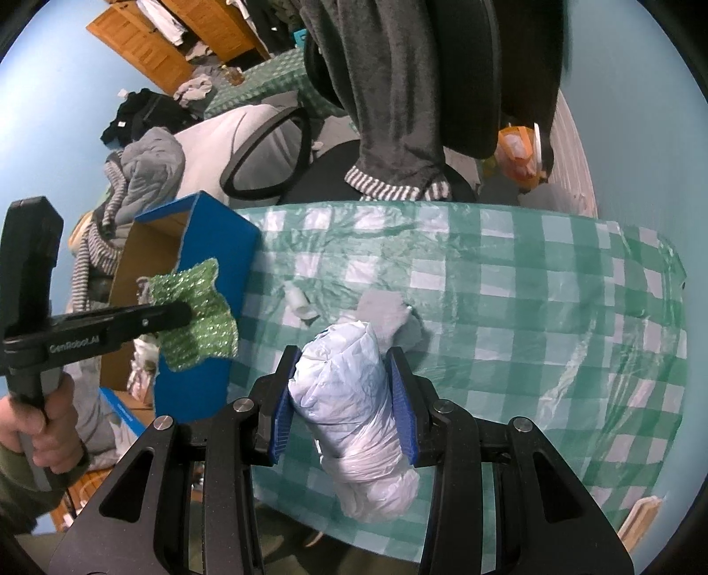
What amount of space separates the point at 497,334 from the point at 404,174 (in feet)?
1.382

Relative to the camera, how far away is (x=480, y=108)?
0.303m

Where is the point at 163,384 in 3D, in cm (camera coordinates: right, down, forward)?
(-18.6, 10.1, 22.6)

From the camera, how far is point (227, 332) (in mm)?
180

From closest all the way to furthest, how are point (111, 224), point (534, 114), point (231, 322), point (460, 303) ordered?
point (231, 322) < point (460, 303) < point (534, 114) < point (111, 224)

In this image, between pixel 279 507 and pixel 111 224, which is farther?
pixel 111 224

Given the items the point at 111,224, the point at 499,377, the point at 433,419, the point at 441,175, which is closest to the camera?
the point at 433,419

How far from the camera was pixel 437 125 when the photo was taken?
0.408m

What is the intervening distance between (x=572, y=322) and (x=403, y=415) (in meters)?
0.222

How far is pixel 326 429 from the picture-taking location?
0.091 meters

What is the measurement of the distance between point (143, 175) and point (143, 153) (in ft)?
1.018

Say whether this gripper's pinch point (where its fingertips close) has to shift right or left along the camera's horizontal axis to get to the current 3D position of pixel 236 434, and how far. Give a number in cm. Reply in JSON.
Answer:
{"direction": "left", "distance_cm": 3.0}

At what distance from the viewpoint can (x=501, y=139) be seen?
60.9 centimetres

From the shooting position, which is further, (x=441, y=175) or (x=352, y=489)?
(x=441, y=175)

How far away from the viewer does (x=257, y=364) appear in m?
0.312

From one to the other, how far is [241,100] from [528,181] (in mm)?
1619

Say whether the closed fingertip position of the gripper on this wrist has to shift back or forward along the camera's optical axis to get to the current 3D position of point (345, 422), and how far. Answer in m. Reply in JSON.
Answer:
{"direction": "back", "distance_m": 0.039}

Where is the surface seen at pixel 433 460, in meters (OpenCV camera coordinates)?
(0.026, 0.050, 0.064)

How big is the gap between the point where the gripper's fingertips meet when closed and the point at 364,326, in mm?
29

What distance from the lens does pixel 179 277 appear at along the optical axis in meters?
0.181

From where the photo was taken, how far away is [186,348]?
17.7 centimetres

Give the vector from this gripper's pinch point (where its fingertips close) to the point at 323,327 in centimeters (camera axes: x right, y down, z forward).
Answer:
(-2.1, 0.7, 16.0)

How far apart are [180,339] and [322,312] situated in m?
0.156

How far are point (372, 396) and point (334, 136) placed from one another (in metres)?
1.550

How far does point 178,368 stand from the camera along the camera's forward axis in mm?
176

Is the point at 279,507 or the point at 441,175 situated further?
the point at 441,175

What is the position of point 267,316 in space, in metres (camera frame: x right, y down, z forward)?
(-0.091, 0.035, 0.324)
